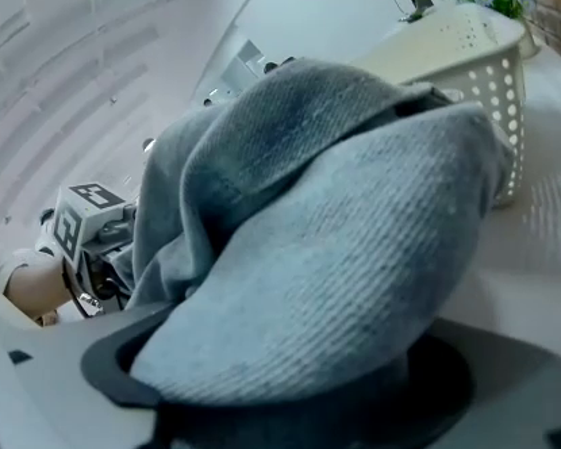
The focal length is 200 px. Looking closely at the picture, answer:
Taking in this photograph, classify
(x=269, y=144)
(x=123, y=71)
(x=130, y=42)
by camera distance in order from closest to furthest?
(x=269, y=144), (x=130, y=42), (x=123, y=71)

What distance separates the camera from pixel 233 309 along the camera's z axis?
63mm

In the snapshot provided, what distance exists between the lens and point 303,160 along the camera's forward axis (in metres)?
0.069

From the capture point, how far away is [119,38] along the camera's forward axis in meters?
1.948

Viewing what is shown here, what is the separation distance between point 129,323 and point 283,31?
10.976 feet

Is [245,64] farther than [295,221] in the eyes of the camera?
Yes

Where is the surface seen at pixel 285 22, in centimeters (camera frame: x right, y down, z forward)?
(9.8, -264.8, 195.4)

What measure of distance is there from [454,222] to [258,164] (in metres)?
0.067

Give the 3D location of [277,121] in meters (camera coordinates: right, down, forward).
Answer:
(-0.001, -0.037, 0.067)

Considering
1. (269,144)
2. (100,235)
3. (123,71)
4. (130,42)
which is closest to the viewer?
(269,144)

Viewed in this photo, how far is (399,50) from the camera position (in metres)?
0.226

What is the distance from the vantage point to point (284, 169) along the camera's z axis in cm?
7.1

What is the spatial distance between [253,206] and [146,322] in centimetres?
6.5

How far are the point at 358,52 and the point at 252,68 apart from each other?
1.823 metres

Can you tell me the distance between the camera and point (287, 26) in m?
2.003

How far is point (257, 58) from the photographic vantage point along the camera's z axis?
8.725 ft

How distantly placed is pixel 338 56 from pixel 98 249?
3096mm

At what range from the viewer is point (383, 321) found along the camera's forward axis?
0.049 meters

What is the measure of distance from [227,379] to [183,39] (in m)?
4.729

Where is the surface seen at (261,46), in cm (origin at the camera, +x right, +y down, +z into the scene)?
(-26.8, -267.7, 241.9)

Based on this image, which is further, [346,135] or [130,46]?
[130,46]

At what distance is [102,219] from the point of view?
0.183 meters

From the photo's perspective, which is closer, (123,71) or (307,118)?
(307,118)
